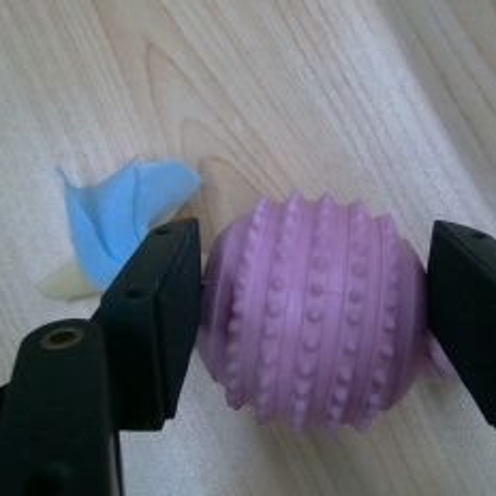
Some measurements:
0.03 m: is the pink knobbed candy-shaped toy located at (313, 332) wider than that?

yes

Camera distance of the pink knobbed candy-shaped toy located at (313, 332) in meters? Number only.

0.086

